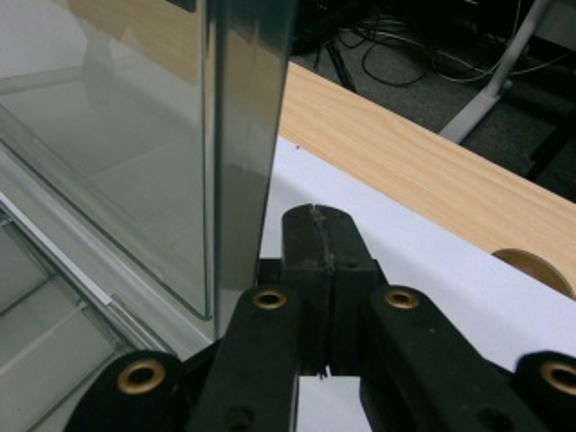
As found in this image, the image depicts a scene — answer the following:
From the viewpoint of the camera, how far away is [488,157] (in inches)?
48.47

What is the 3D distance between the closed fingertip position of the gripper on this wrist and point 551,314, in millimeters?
137

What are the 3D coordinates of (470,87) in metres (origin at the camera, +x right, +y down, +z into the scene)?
(0.671, -0.473, 1.444)

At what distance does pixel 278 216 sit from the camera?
0.668 feet

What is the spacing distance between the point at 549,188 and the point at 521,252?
115.4 cm

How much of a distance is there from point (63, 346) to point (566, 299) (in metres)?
0.210

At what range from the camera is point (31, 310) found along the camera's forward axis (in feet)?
0.528

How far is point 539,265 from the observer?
0.226 m

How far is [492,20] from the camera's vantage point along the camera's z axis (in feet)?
5.044

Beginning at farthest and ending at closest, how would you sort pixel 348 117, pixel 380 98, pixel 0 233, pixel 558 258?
pixel 380 98 → pixel 348 117 → pixel 558 258 → pixel 0 233

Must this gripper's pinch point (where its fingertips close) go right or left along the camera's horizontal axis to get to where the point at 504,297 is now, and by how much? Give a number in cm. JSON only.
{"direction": "right", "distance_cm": 9.4}

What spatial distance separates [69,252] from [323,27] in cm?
152.3

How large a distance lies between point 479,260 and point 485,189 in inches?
3.26

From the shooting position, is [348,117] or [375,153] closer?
[375,153]

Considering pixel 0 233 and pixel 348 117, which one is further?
pixel 348 117

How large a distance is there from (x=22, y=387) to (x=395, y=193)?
21.1 cm

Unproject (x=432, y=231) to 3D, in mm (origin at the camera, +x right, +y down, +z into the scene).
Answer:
(75, 8, 204)

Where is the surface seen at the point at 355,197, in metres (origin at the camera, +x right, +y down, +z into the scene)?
(0.037, -0.010, 0.216)

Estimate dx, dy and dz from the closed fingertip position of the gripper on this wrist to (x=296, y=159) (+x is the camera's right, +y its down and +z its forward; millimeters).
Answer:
(-2, -40, 118)

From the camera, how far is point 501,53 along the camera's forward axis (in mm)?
1551

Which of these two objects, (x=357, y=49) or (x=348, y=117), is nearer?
(x=348, y=117)

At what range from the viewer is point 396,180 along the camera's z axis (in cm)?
25.8

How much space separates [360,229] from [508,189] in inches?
4.94

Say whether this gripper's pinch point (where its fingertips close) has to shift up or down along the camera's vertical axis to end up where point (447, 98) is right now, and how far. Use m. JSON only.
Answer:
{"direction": "up", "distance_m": 0.425}

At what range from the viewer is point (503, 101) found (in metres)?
1.413

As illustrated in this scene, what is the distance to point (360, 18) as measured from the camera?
5.428 feet

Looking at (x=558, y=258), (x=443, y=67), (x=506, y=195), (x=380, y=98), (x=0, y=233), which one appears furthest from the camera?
(x=443, y=67)
